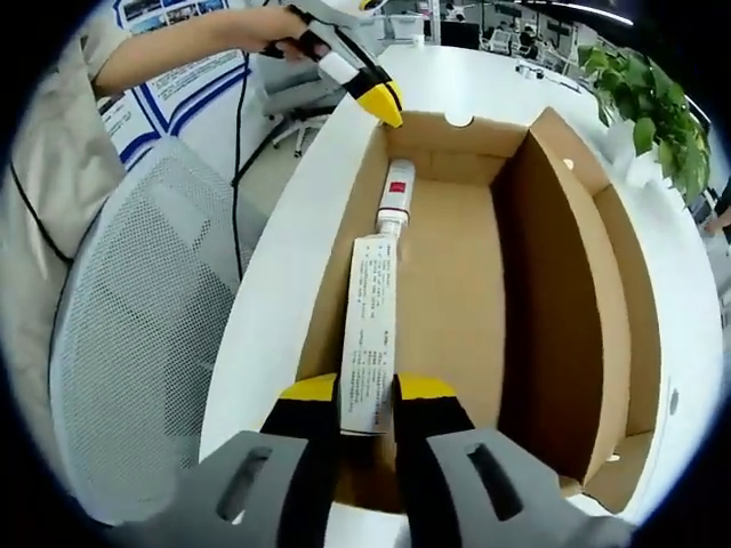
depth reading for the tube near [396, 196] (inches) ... 8.4
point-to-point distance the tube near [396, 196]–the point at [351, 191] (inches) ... 3.1
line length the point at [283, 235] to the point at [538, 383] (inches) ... 10.7
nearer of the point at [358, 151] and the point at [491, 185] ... point at [491, 185]
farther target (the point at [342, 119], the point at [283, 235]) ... point at [342, 119]
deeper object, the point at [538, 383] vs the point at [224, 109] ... point at [224, 109]
